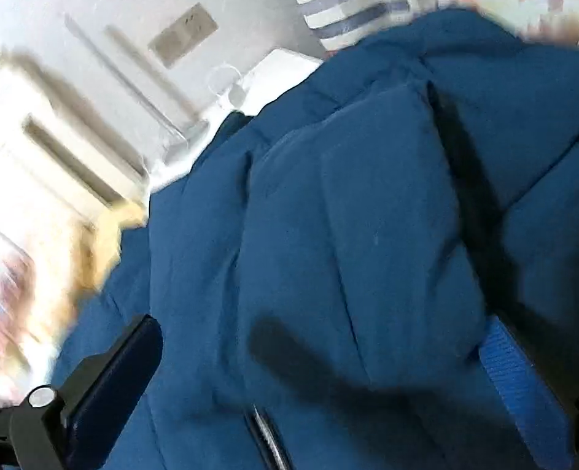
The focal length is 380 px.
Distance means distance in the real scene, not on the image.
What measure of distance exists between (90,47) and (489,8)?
926 millimetres

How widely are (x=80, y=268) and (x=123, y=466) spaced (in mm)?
740

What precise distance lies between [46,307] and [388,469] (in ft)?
2.822

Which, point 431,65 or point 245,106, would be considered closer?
point 431,65

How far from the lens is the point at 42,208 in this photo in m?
0.933

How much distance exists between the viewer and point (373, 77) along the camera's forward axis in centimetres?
24.5

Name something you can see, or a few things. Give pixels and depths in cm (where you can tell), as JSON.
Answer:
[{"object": "white nightstand", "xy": [276, 76], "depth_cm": 80.4}, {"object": "large dark blue quilted jacket", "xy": [380, 248]}]

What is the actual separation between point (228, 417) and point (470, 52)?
251mm

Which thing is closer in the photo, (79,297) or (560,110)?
(560,110)

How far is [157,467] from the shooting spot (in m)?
0.188

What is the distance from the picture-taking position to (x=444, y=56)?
0.209 m

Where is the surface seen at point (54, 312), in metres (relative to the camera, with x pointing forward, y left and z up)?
(0.718, 0.526, -0.177)

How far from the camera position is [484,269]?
0.136 meters

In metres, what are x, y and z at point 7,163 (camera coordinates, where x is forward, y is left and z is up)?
(0.821, 0.782, 0.179)

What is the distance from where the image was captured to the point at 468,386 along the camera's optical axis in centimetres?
10.8

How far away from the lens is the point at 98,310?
320mm

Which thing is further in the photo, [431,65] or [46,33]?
[46,33]

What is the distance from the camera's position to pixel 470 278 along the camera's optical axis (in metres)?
0.108
